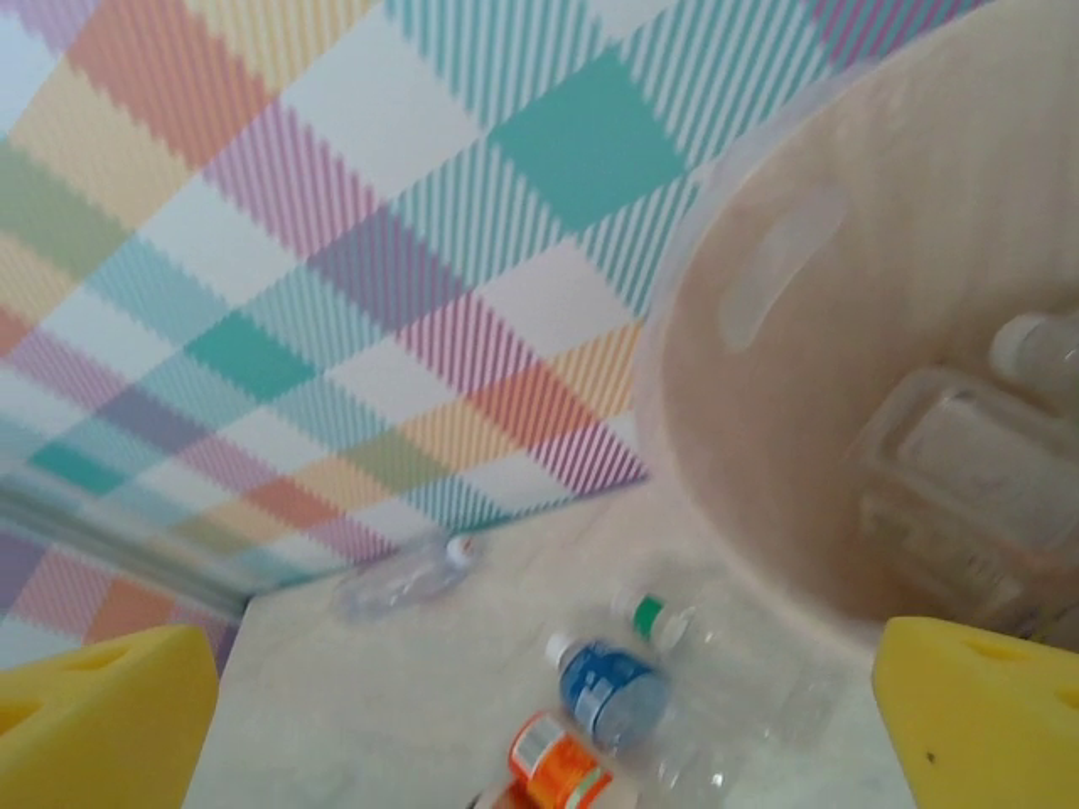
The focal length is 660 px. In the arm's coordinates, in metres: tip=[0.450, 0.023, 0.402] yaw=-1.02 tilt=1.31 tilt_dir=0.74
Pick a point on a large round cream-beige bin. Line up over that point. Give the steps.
Large round cream-beige bin: pixel (759, 388)
Going straight down, the gripper lands: below the image
Error right in the image ≈ 0.016 m
Error up in the image ≈ 0.179 m
Image right, in the arm's axes = (cos(yaw), sin(yaw)) = (cos(-1.02), sin(-1.02)) = (0.523, -0.852)
Image up, in the arm's axes = (-sin(yaw), cos(yaw)) = (0.852, 0.523)
Move = error right · image right + error up · image up = 0.016 · (0.523, -0.852) + 0.179 · (0.852, 0.523) = (0.161, 0.080) m
New position = tip + move = (0.450, 0.023) + (0.161, 0.080) = (0.611, 0.103) m
Distance to move = √(0.161² + 0.080²) = 0.180 m
Lined up before the move (within 0.02 m)? 0.180 ≥ 0.02, so no
